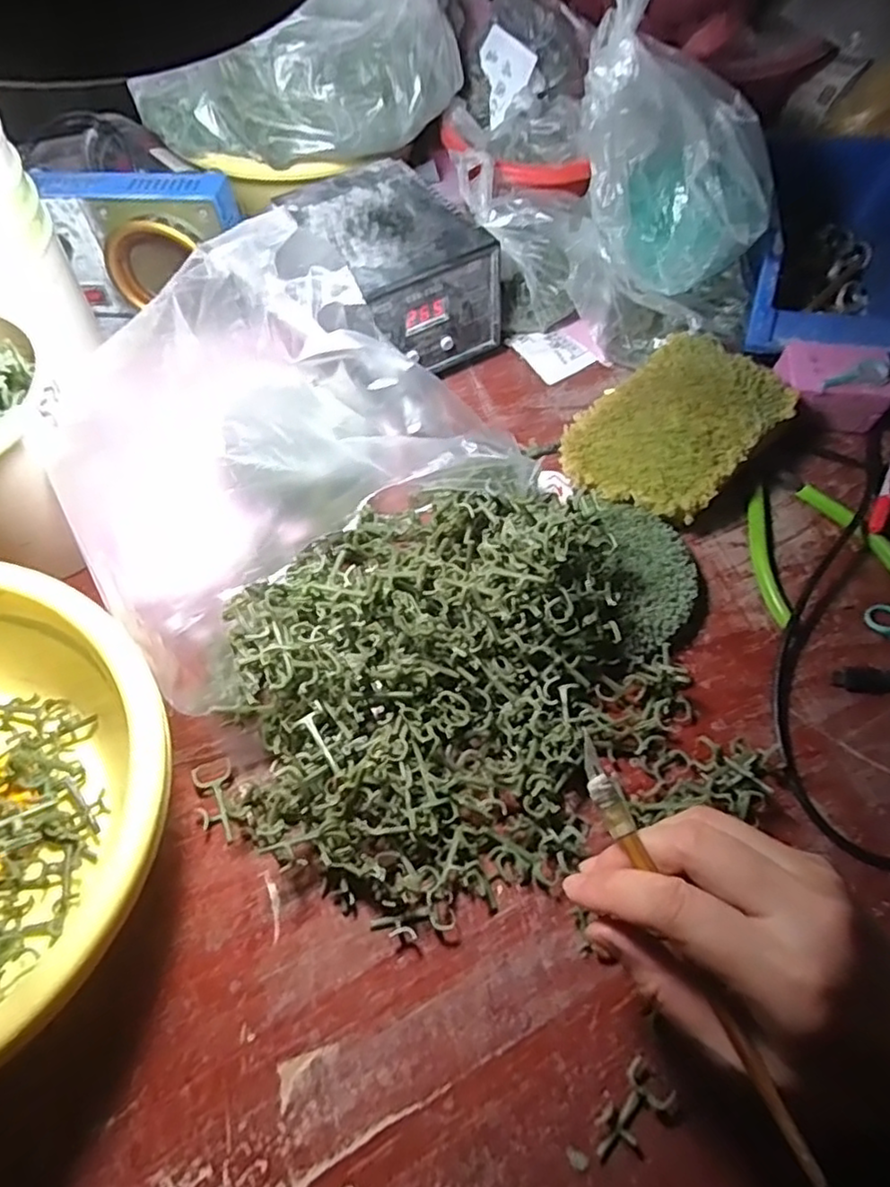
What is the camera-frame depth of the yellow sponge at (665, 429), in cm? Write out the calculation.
Opposite edges: (744, 355), (605, 499)
Real span across the view ~ 12.8 cm
Span in pixels = sqrt((744 - 605)**2 + (499 - 355)**2) = 200 px
Focal length ~ 650 px
Distance from the camera = focal length * real span / span in pixels = 650 * 12.8 / 200 = 41.6 cm
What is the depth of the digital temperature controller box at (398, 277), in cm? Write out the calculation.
Opposite edges: (345, 172), (492, 351)
Real span across the view ~ 16.5 cm
Span in pixels = sqrt((492 - 345)**2 + (351 - 172)**2) = 232 px
Distance from the camera = focal length * real span / span in pixels = 650 * 16.5 / 232 = 46.2 cm
